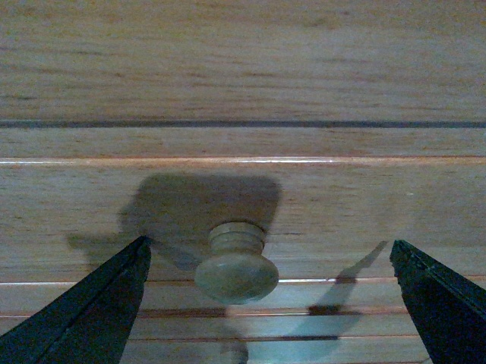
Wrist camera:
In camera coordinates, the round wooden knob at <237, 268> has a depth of 3 inches.
